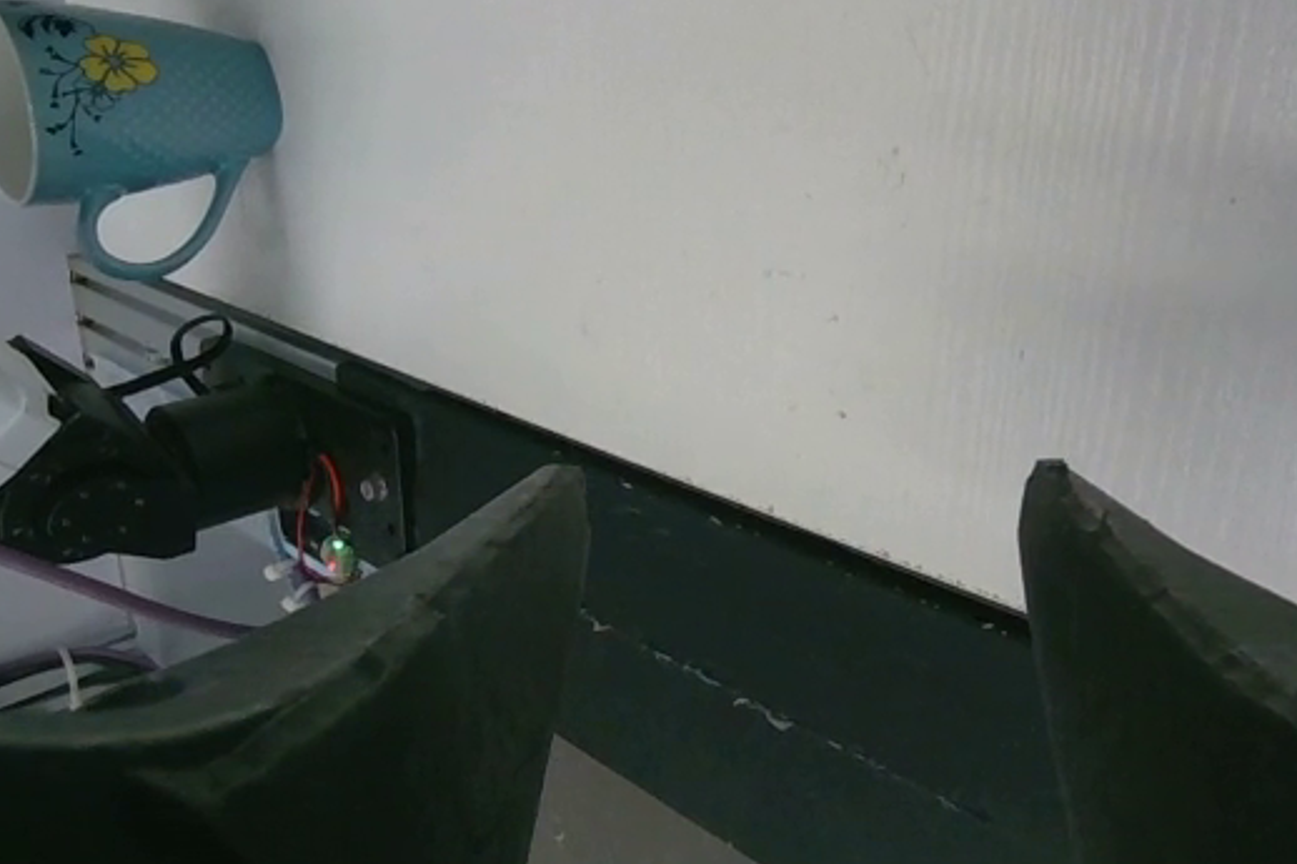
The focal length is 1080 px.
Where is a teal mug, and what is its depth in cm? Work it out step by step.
Position in the image: (113, 116)
Edge pixels: (88, 258), (134, 15)
Apparent size = √((134 - 88)² + (258 - 15)²) = 247 px
Physical size ≈ 10.4 cm
Depth = focal length · physical size / apparent size = 1080 · 10.4 / 247 = 45.5 cm
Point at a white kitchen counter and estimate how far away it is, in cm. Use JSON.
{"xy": [1055, 68], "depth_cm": 26.1}
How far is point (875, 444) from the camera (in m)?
0.318
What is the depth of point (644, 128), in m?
0.352
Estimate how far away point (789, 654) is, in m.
0.359
